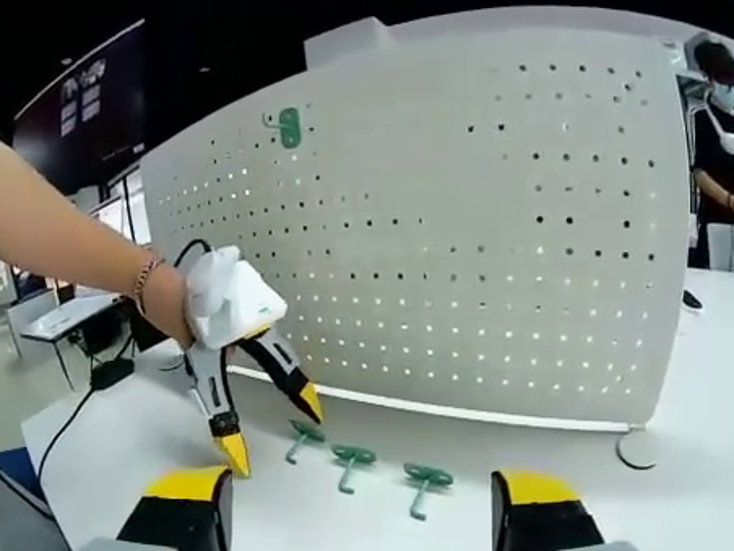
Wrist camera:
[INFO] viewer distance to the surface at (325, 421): 35.5 cm
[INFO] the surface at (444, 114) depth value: 26.7 cm
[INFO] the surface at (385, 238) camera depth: 32.4 cm
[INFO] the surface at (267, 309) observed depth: 26.5 cm
